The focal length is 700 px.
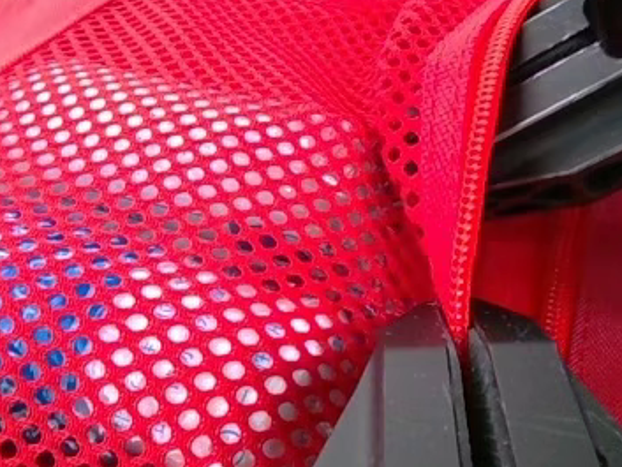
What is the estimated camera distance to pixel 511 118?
0.105 metres

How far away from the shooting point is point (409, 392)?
0.067 m

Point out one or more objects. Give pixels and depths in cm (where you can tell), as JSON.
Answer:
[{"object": "mesh pocket", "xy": [87, 238]}, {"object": "zipper", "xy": [480, 152], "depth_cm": 9.4}]

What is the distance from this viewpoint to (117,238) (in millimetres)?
106

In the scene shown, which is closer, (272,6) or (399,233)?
(399,233)

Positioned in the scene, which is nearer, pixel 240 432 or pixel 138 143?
pixel 240 432

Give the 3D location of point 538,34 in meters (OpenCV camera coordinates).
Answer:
(0.034, -0.030, 0.103)

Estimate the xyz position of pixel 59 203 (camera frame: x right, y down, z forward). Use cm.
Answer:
(-3.9, -0.5, 11.3)

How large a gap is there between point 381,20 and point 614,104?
0.065m

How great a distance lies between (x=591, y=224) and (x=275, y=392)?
0.068 metres

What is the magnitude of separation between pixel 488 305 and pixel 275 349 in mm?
30

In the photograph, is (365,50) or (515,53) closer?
(515,53)

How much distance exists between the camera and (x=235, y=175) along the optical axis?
113mm

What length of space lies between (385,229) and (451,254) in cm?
2.3

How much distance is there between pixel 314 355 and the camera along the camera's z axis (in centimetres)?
9.8

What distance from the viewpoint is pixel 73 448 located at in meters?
0.091

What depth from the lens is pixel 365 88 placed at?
135mm

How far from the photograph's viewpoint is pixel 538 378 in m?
0.067
